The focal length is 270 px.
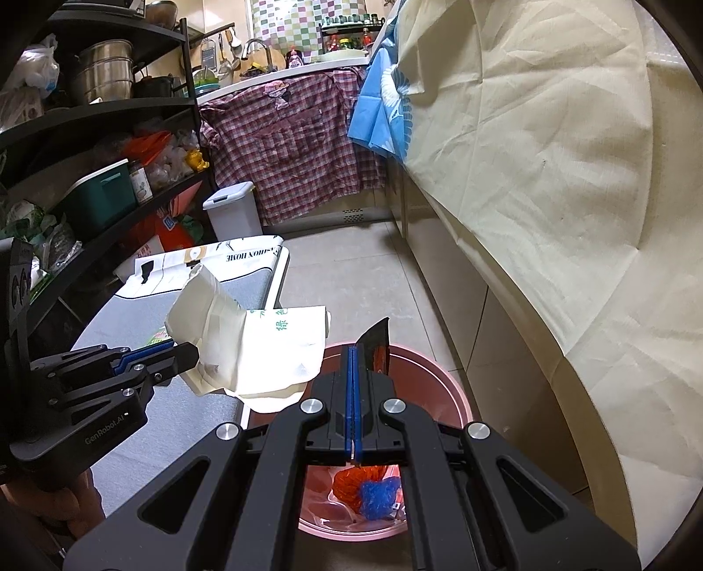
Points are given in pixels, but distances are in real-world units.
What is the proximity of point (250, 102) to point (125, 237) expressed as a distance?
2.503ft

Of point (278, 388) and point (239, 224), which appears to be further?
point (239, 224)

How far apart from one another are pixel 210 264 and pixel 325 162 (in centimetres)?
81.4

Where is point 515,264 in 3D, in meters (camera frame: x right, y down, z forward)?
(0.115, -0.017, 0.163)

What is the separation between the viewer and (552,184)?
0.401ft

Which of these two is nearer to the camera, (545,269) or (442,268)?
(545,269)

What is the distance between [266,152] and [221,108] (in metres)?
0.318

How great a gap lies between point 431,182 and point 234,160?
1.071m

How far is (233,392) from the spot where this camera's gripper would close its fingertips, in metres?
0.111

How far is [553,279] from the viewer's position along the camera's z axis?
123mm

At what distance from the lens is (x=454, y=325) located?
1.775 ft

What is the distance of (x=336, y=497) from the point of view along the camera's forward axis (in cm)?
36.7

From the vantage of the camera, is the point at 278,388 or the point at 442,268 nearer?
the point at 278,388

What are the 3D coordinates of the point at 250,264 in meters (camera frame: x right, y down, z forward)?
(-0.187, -0.044, 0.479)

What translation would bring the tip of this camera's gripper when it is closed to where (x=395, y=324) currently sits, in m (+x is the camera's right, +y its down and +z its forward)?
(0.126, 0.067, 0.637)

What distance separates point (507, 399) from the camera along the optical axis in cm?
29.9

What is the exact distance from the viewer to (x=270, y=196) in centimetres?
116.9

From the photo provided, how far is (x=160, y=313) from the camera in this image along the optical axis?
16.01 inches

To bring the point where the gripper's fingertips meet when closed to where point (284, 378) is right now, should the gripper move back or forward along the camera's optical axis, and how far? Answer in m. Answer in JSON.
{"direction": "forward", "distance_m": 0.058}

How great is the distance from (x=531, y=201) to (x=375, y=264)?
888mm

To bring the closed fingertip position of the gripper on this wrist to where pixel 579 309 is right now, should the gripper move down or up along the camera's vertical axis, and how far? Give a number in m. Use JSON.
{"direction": "up", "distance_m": 0.026}

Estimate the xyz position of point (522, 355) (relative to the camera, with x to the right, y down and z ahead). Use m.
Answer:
(0.197, 0.078, 0.259)

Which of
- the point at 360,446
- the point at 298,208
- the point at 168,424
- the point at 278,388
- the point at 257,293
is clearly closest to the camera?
the point at 360,446

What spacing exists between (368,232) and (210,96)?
102.6 centimetres

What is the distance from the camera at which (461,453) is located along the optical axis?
0.062m

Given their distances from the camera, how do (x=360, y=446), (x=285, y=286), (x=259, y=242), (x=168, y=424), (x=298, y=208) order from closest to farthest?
(x=360, y=446) → (x=168, y=424) → (x=259, y=242) → (x=285, y=286) → (x=298, y=208)

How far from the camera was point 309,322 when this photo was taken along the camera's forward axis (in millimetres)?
220
